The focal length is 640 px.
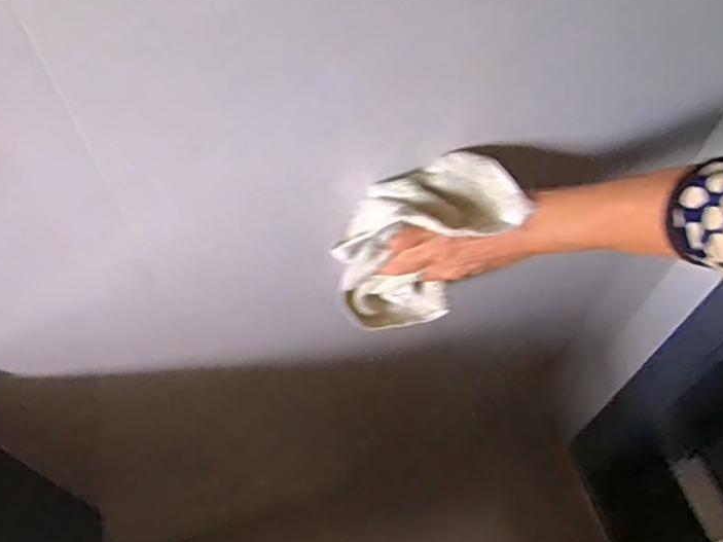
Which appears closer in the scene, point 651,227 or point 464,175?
point 651,227

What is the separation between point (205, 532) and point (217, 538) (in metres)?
0.024

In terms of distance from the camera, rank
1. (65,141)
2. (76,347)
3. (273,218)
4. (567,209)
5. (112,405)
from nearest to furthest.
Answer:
(65,141) → (567,209) → (273,218) → (76,347) → (112,405)

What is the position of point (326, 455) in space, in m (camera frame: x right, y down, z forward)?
(-0.067, 0.357, 1.253)

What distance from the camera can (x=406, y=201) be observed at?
48.4cm

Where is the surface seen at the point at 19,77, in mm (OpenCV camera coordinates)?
(-181, -103, 340)

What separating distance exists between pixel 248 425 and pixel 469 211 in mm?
855

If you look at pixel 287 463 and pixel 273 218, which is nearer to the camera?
pixel 273 218

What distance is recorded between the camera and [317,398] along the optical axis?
1261mm

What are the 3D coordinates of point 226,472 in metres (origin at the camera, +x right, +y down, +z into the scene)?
(-0.246, 0.370, 1.192)

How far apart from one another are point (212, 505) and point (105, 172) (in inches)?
35.15

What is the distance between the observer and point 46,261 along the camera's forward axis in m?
0.495

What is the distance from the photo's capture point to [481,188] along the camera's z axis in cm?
49.1

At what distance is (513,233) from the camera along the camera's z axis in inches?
19.63

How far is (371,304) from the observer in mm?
609

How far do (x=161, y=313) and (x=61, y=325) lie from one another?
0.278 ft

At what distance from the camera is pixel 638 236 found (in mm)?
425

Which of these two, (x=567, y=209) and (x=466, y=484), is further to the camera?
(x=466, y=484)

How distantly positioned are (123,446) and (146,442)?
38 millimetres

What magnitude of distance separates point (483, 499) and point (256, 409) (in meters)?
0.468

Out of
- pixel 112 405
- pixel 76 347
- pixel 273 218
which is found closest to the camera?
pixel 273 218

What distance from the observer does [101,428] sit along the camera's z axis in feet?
3.674

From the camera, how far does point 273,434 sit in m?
1.233
